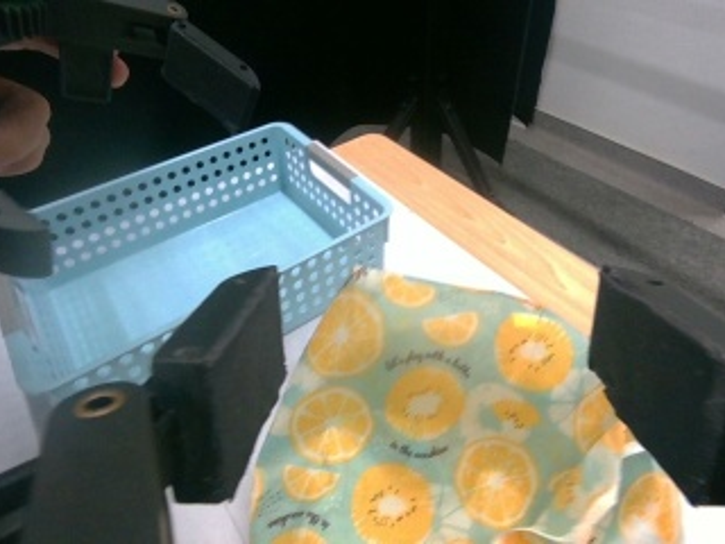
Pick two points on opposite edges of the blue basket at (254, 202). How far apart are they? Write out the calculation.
Physical size ≈ 29.4 cm
Edge pixels: (3, 327), (376, 192)
Size in the image = sqrt((376 - 3)^2 + (327 - 192)^2) = 397 px
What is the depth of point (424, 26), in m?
1.368
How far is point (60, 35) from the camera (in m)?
0.177
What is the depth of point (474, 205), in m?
0.586
